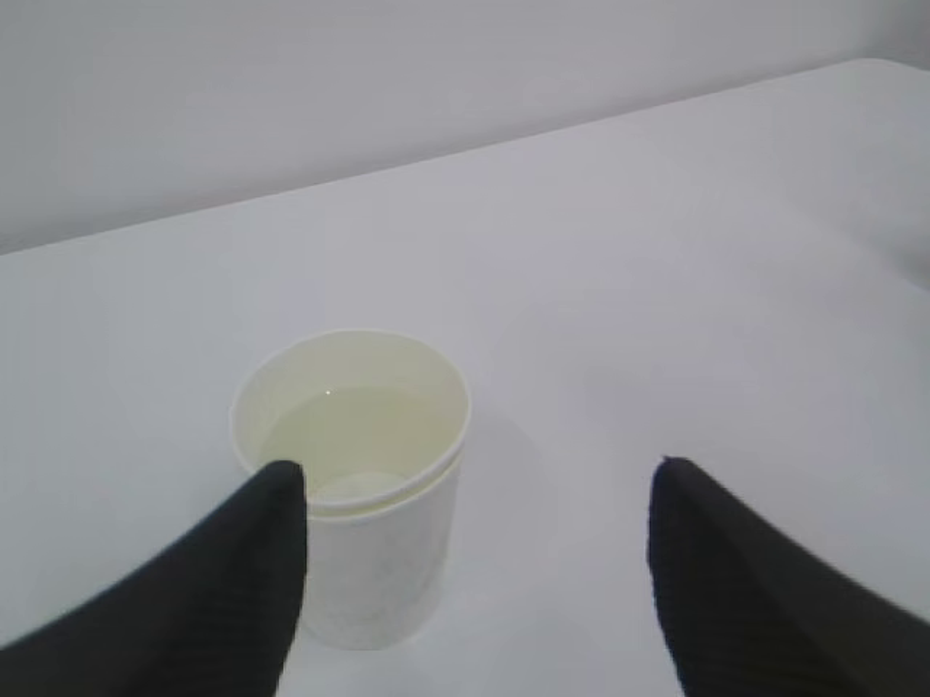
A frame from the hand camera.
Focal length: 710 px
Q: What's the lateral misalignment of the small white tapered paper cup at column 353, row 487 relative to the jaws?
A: I'd say 5 cm left.
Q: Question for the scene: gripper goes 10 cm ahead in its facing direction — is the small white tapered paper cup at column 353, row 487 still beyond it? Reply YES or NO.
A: YES.
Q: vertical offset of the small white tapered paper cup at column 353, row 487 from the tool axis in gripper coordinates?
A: The gripper should go 9 cm down.
